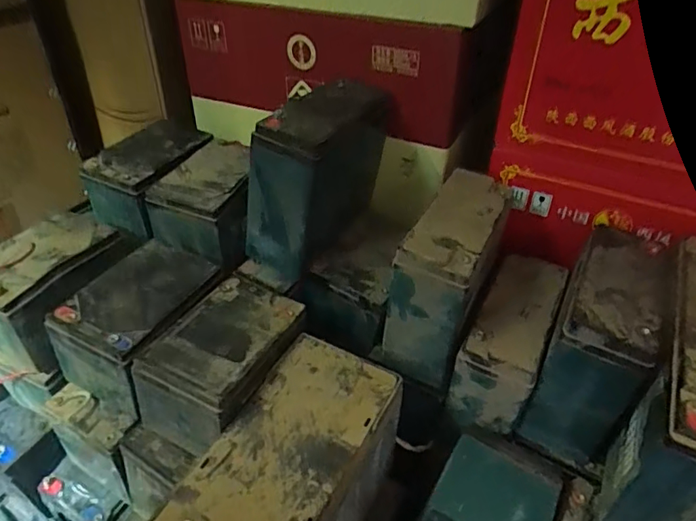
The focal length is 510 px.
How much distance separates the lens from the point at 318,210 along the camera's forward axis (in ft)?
1.753

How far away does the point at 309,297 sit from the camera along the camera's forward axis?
583 millimetres

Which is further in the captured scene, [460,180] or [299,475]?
[460,180]

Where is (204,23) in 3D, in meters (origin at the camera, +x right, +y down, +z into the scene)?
(-0.186, -0.308, 0.665)

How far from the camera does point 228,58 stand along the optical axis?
29.10 inches

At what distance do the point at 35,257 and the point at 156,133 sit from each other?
10.61 inches

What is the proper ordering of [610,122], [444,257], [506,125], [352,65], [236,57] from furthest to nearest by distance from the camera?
[236,57]
[352,65]
[506,125]
[610,122]
[444,257]

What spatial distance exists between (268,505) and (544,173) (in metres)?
0.446

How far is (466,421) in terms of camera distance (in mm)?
542

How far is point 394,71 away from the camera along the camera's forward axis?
58.5cm

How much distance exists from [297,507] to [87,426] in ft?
0.835

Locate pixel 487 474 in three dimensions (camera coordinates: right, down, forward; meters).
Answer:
(0.129, 0.199, 0.475)

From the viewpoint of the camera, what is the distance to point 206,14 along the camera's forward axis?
0.645 m

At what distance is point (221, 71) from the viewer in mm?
773

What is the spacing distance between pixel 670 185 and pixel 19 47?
2.617 ft

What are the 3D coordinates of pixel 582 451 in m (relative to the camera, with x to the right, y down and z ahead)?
(0.226, 0.185, 0.495)

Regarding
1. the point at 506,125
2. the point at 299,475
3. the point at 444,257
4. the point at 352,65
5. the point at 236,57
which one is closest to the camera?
the point at 299,475

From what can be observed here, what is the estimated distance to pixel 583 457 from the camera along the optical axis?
0.498 metres

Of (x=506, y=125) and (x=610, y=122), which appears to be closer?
(x=610, y=122)

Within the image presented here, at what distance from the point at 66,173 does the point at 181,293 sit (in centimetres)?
47.8

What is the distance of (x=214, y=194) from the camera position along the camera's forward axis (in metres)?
0.595

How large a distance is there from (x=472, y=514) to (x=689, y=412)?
0.201 meters
